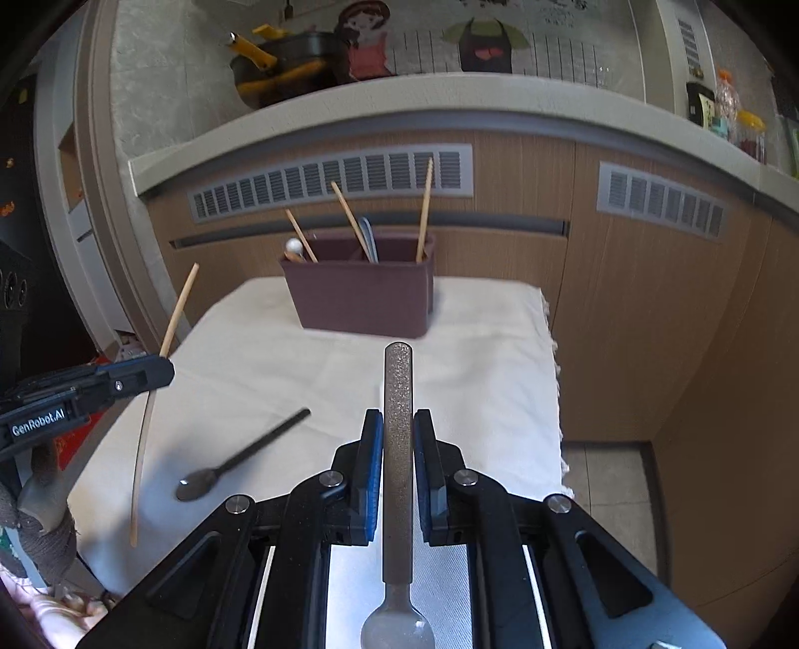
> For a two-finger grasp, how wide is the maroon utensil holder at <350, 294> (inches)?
4.8 in
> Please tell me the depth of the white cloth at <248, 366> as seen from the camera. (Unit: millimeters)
368 mm
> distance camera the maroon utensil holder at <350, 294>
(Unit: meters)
0.360 m
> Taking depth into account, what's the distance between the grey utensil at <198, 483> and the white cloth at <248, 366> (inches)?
6.8 in
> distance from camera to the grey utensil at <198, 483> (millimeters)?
230 mm
